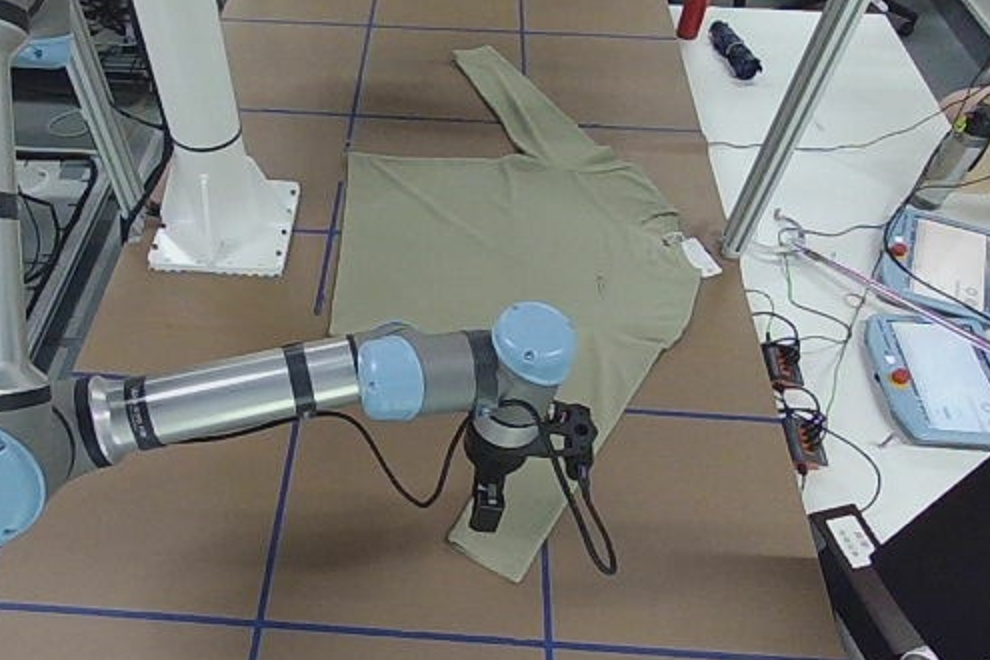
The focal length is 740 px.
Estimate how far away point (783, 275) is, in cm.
156.1
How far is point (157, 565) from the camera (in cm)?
106.7
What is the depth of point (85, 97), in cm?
124.0
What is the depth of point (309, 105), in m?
1.721
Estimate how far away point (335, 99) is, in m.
1.745
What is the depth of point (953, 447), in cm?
130.7
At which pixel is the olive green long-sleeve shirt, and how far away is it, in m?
(567, 221), 1.500 m
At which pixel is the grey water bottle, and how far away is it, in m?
(973, 131), 1.556 m
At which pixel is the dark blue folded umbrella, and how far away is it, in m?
(727, 41), 2.039 m
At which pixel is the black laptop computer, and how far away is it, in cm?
(957, 577), 88.1 cm
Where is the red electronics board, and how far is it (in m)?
(781, 359), 1.376 m
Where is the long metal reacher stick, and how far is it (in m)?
(793, 235), 1.625 m
